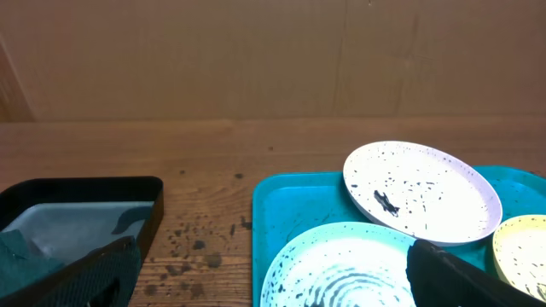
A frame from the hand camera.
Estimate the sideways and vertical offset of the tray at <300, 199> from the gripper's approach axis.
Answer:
It's 3.6 centimeters to the right and 14.5 centimeters down.
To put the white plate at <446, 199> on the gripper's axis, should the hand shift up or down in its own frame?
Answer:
It's down.
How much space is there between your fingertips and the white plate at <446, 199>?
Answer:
Roughly 34.1 centimeters.
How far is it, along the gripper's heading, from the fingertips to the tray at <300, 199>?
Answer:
23.4 centimeters along the approach axis.
